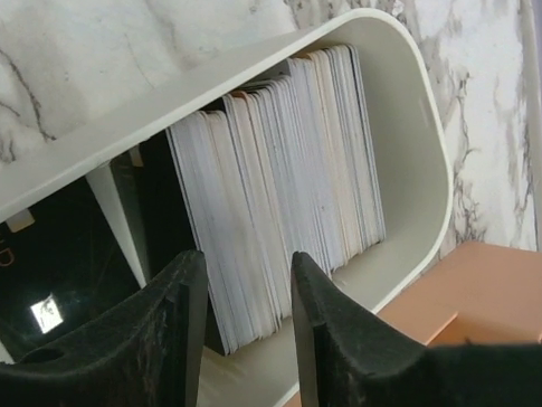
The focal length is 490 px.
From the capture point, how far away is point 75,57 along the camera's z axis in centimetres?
18.3

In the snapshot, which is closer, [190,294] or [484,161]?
[190,294]

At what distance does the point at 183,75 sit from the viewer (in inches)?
8.26

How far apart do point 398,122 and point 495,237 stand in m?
0.228

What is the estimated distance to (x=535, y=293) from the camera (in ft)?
0.917

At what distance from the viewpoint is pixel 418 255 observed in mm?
197

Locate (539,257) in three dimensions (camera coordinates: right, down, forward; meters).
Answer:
(0.172, 0.035, 0.311)

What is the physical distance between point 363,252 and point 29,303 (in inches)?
5.23

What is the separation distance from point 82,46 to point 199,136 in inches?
2.98

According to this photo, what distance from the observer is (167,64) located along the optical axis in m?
0.205

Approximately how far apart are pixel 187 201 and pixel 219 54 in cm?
9.8

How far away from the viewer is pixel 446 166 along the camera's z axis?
20.1cm

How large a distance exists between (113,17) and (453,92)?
23.2 centimetres

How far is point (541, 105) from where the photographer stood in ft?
1.336

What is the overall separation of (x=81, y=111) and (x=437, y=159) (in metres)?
0.144

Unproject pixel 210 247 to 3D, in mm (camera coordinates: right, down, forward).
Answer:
(-19, 14, 155)

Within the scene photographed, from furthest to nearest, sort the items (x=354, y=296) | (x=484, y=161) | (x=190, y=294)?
(x=484, y=161) → (x=354, y=296) → (x=190, y=294)

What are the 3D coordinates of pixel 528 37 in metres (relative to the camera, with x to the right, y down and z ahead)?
(0.205, -0.133, 0.386)

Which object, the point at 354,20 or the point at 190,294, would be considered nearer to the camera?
the point at 190,294

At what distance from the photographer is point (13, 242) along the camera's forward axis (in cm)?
17.2

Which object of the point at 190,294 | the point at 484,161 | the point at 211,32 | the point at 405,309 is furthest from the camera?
the point at 484,161

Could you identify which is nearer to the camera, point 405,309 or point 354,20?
point 354,20

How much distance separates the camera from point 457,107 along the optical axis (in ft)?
1.093
